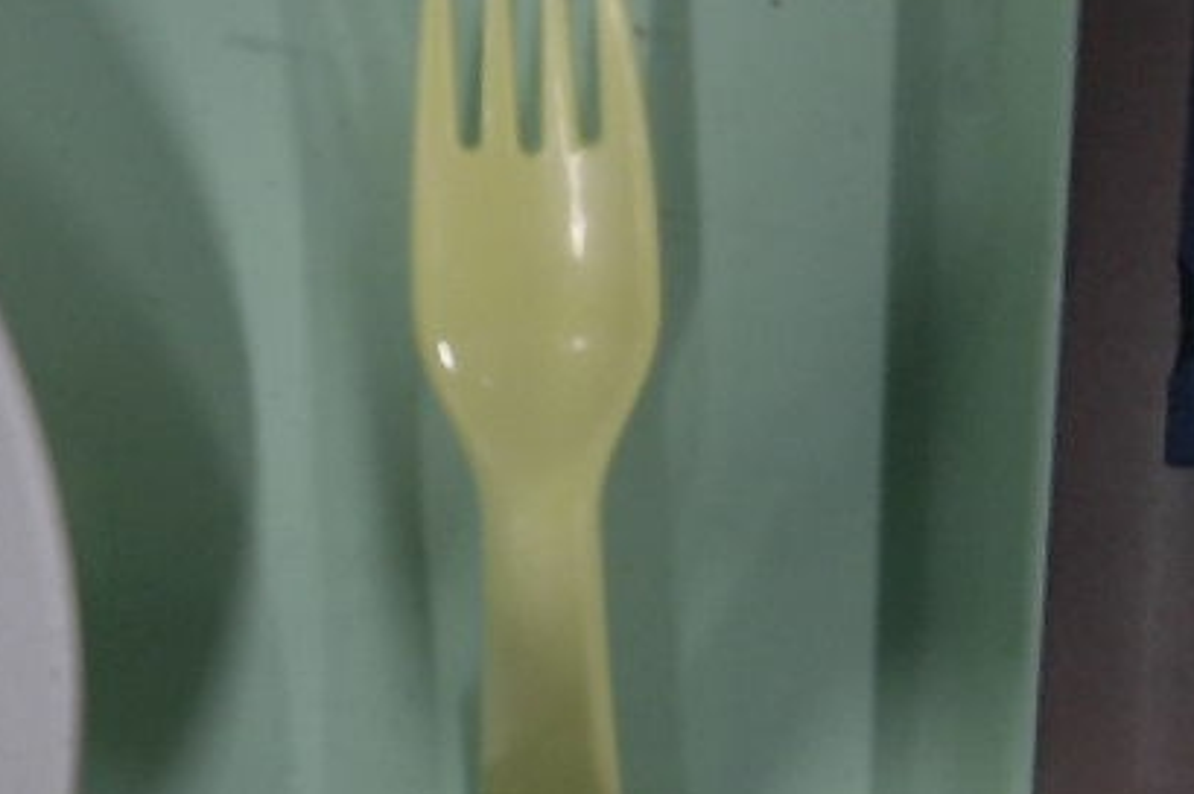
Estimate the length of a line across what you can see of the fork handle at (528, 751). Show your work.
Actual span ~ 1.4 cm
Edges: (482, 754), (613, 747)
Span in pixels = sqrt((613 - 482)**2 + (754 - 747)**2) = 131 px
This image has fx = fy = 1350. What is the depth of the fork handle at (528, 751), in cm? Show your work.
Distance from the camera = focal length * actual span / span in pixels = 1350 * 1.4 / 131 = 14.4 cm
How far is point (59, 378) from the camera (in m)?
0.152
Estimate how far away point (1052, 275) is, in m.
0.150
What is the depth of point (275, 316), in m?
0.151
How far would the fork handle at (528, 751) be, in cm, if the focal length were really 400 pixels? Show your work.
Distance from the camera = focal length * actual span / span in pixels = 400 * 1.4 / 131 = 4.3 cm
